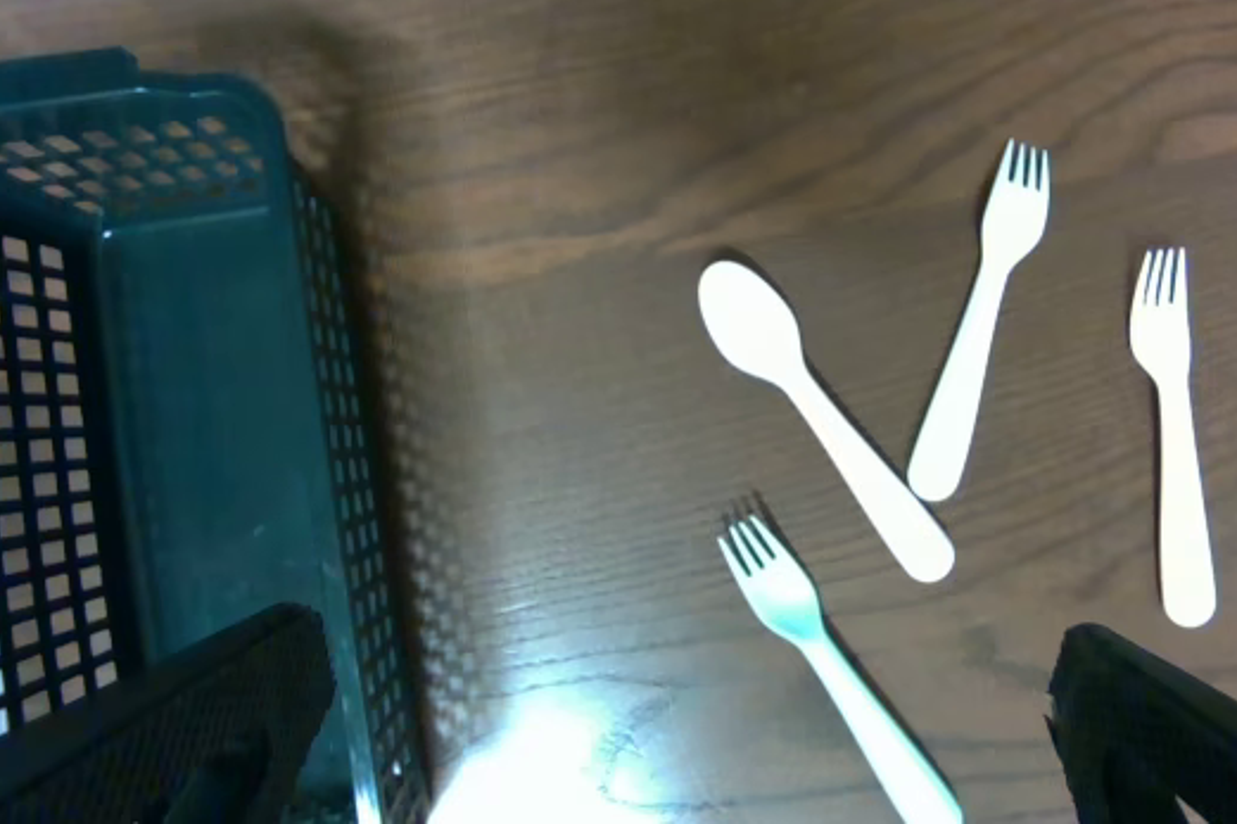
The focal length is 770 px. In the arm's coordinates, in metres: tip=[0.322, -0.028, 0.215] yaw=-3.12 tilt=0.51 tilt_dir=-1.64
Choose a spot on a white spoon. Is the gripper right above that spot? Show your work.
White spoon: at (746, 314)
Spot straight below the gripper: (659, 519)
Offset right in the image ≈ 0.035 m
Offset up in the image ≈ 0.084 m
Image right, in the arm's axes = (cos(yaw), sin(yaw)) = (cos(-3.12), sin(-3.12)) = (-1.000, -0.022)
Image up, in the arm's axes = (-sin(yaw), cos(yaw)) = (0.022, -1.000)
Move = offset right × image right + offset up × image up = 0.035 × (-1.000, -0.022) + 0.084 × (0.022, -1.000) = (-0.033, -0.085) m
Target = tip + move = (0.322, -0.028) + (-0.033, -0.085) = (0.289, -0.113) m
Distance to move = √((-0.033)² + (-0.085)²) = 0.091 m
Lined up (within 0.02 m)? 0.091 ≥ 0.02, so no
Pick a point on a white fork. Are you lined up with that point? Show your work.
White fork: at (1015, 214)
Spot straight below the gripper: (659, 519)
Offset right in the image ≈ 0.149 m
Offset up in the image ≈ 0.129 m
Image right, in the arm's axes = (cos(yaw), sin(yaw)) = (cos(-3.12), sin(-3.12)) = (-1.000, -0.022)
Image up, in the arm's axes = (-sin(yaw), cos(yaw)) = (0.022, -1.000)
Move = offset right × image right + offset up × image up = 0.149 × (-1.000, -0.022) + 0.129 × (0.022, -1.000) = (-0.146, -0.132) m
Target = tip + move = (0.322, -0.028) + (-0.146, -0.132) = (0.176, -0.160) m
Distance to move = √((-0.146)² + (-0.132)²) = 0.197 m
Lined up (within 0.02 m)? 0.197 ≥ 0.02, so no
